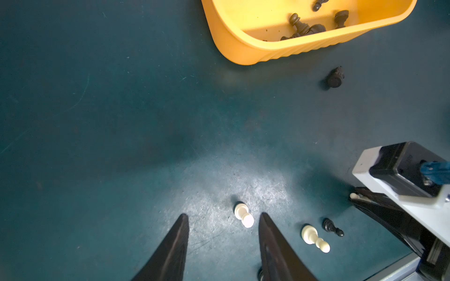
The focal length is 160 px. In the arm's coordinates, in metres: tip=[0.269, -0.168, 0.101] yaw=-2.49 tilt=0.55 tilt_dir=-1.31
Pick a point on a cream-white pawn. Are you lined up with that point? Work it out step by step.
Cream-white pawn: pixel (243, 214)
Spot straight below the gripper: (205, 186)
Gap right in the image ≈ 0.041 m
Gap up in the image ≈ -0.029 m
Image right, in the arm's axes = (cos(yaw), sin(yaw)) = (cos(-2.49), sin(-2.49)) = (-0.795, -0.606)
Image up, in the arm's axes = (-sin(yaw), cos(yaw)) = (0.606, -0.795)
Move = gap right × image right + gap up × image up = 0.041 × (-0.795, -0.606) + (-0.029) × (0.606, -0.795) = (-0.050, -0.002) m
New position = tip + move = (0.269, -0.168) + (-0.050, -0.002) = (0.219, -0.170) m
Distance to move = √((-0.050)² + (-0.002)²) = 0.050 m
Lined up (within 0.02 m)? 0.050 ≥ 0.02, so no
